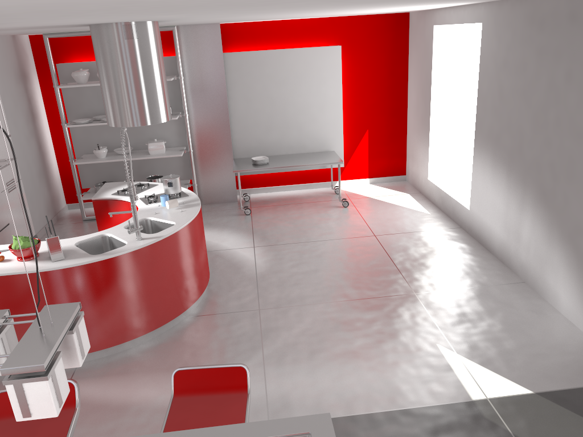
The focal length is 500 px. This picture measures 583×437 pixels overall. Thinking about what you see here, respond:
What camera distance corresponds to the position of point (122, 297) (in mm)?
4075

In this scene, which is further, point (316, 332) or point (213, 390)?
point (316, 332)

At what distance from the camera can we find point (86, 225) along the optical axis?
23.7ft

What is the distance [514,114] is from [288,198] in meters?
3.78

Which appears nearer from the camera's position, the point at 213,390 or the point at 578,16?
the point at 213,390

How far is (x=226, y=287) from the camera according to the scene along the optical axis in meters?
5.21

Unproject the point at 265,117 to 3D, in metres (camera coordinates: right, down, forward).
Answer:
(-0.39, -1.50, 7.52)

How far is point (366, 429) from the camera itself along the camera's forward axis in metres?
3.26

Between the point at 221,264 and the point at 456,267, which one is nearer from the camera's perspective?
the point at 456,267

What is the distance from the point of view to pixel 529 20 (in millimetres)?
4464

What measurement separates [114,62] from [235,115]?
9.44 ft

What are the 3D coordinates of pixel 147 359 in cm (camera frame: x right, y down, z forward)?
(-117, 115, 411)

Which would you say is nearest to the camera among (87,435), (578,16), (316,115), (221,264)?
(87,435)

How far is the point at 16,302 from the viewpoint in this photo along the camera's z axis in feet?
12.5

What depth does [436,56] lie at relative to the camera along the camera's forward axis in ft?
22.2

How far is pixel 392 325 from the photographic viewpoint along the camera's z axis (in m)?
4.36

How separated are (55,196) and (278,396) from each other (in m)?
5.47

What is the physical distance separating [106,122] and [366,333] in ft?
15.2

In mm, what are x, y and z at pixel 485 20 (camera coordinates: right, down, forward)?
(2018, -2060, 5257)

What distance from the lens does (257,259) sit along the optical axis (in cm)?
581

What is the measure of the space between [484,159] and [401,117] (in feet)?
8.82

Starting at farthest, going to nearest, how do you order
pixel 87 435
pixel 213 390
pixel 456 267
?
pixel 456 267 → pixel 87 435 → pixel 213 390

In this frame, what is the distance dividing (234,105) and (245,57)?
0.70 meters
